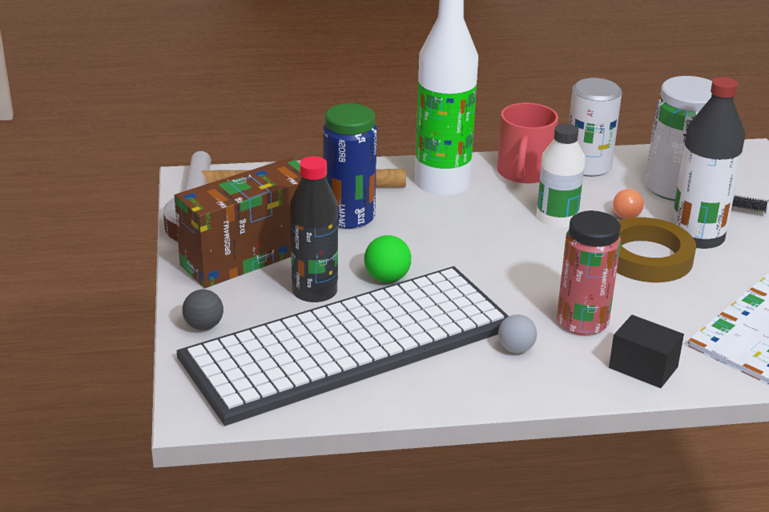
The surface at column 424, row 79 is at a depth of 1.63 m.
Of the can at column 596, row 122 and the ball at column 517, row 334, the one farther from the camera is the can.
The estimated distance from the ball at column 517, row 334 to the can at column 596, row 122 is 0.44 m.
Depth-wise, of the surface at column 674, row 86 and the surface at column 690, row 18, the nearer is the surface at column 674, row 86.
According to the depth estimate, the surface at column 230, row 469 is 2.24 m from the camera.
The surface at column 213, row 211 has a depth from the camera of 1.47 m.
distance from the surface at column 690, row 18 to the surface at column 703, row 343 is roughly 2.79 m
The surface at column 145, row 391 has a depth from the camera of 2.41 m.
